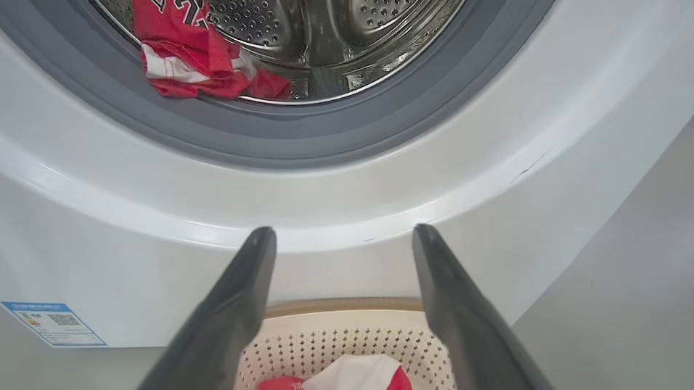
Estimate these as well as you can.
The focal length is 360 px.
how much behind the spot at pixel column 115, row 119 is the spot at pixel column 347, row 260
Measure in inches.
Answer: Approximately 3.9 in.
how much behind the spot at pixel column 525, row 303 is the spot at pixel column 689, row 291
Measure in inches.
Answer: Approximately 7.3 in.
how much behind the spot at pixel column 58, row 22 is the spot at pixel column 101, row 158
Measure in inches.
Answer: Approximately 2.1 in.
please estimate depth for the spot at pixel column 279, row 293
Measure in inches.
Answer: Approximately 14.5 in.
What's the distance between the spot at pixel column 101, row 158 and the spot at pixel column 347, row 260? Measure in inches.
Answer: Approximately 8.7 in.
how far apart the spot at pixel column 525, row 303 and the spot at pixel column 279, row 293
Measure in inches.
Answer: Approximately 11.9 in.
